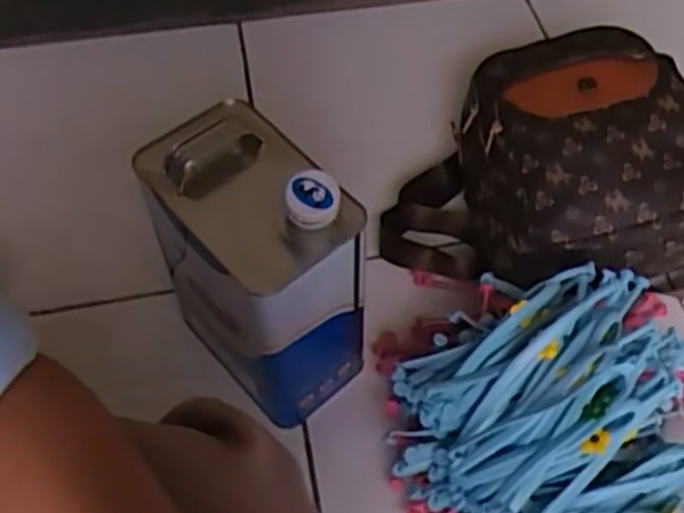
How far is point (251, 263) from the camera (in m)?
0.603
